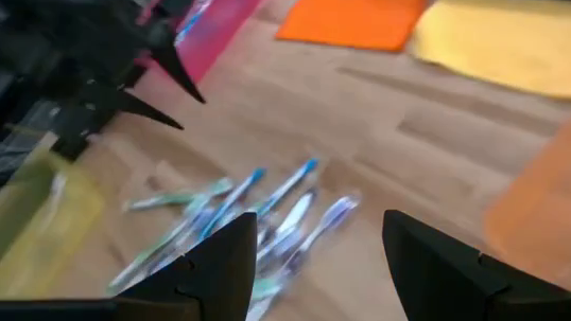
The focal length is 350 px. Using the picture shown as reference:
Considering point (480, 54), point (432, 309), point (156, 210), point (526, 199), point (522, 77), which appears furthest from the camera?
point (156, 210)

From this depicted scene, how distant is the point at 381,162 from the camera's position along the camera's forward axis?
0.34 metres

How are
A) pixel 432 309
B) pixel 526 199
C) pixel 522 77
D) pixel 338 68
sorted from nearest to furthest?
pixel 432 309 < pixel 526 199 < pixel 522 77 < pixel 338 68

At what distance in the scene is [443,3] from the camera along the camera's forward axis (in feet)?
1.25

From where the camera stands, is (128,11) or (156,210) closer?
(128,11)

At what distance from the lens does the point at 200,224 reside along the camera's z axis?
415 millimetres

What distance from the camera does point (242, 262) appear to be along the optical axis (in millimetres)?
84

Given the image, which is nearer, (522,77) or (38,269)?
(522,77)

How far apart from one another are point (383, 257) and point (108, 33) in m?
0.29

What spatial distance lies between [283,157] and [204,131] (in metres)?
0.15

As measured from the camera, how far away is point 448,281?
0.07m

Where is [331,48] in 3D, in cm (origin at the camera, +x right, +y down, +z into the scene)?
(6.0, -14.5, 44.4)

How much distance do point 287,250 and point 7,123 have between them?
0.91 m

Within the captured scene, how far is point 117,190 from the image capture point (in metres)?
0.54

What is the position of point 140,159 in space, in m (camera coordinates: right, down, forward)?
(-0.228, -0.002, 0.544)

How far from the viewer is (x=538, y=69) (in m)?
0.30

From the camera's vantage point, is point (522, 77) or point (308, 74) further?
point (308, 74)

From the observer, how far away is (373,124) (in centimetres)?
36.3

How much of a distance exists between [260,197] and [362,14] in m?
0.27

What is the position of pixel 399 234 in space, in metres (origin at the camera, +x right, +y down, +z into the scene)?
(0.030, 0.020, 0.090)

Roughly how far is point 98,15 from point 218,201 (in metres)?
0.23

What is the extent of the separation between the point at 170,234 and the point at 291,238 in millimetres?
179

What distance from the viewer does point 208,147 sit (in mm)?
475
